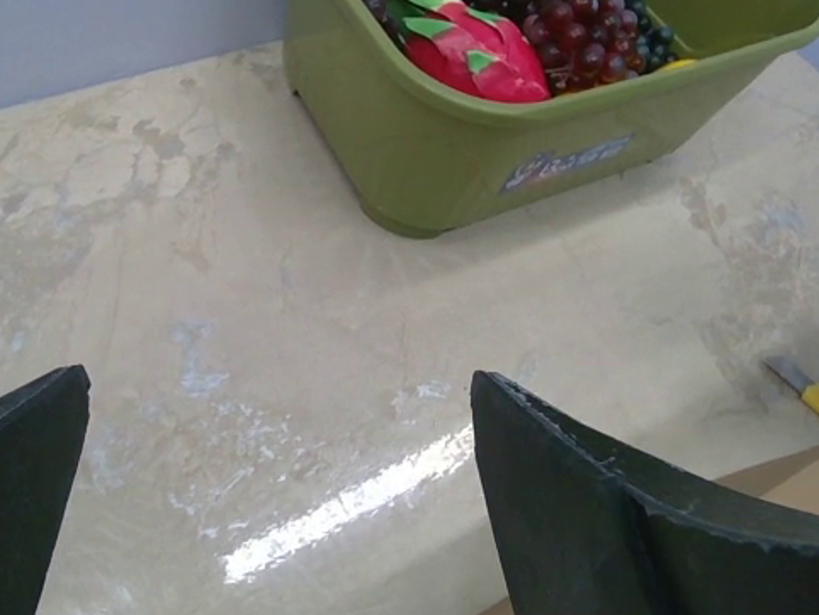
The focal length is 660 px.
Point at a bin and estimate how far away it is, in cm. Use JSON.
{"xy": [435, 158], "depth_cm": 42.5}
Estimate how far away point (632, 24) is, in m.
0.537
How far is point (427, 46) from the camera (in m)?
0.508
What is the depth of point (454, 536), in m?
0.416
